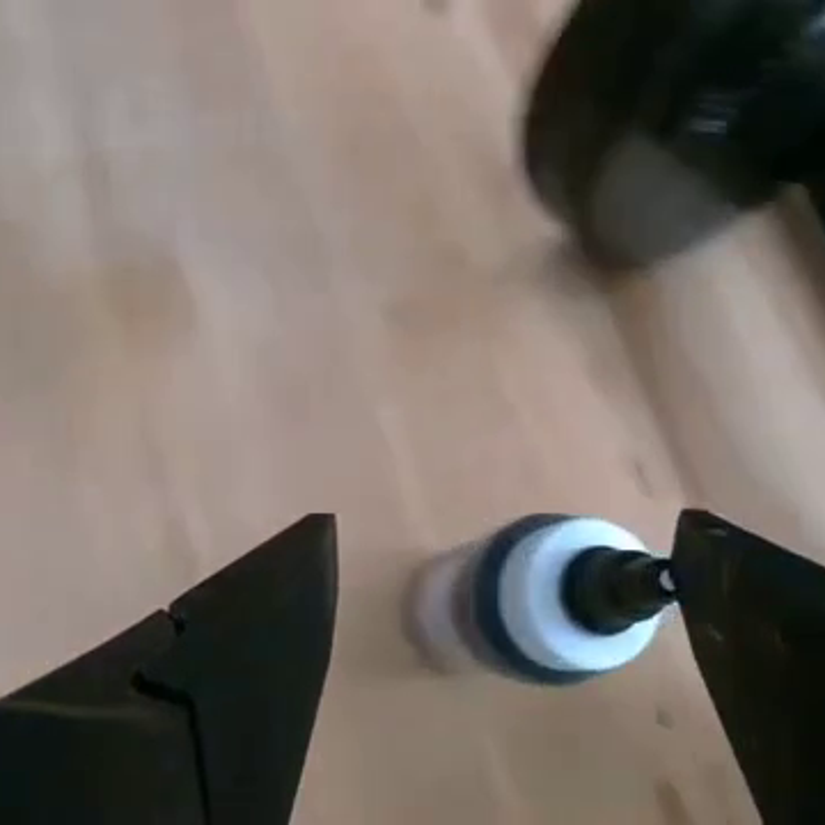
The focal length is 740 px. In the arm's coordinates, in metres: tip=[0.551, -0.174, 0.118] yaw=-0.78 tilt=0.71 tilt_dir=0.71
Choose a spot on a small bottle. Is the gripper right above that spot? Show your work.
Small bottle: at (574, 608)
Spot straight below the gripper: (449, 612)
Gap right in the picture ~ 0.014 m
Gap up in the picture ~ -0.007 m
Picture right, in the arm's axes = (cos(yaw), sin(yaw)) = (cos(-0.78), sin(-0.78)) = (0.711, -0.703)
Picture up, in the arm's axes = (-sin(yaw), cos(yaw)) = (0.703, 0.711)
Move = gap right * picture right + gap up * picture up = 0.014 * (0.711, -0.703) + (-0.007) * (0.703, 0.711) = (0.005, -0.015) m
New position = tip + move = (0.551, -0.174) + (0.005, -0.015) = (0.556, -0.189) m
Distance to move = sqrt(0.005**2 + (-0.015)**2) = 0.016 m
Lined up (within 0.02 m)? 0.016 < 0.02, so yes
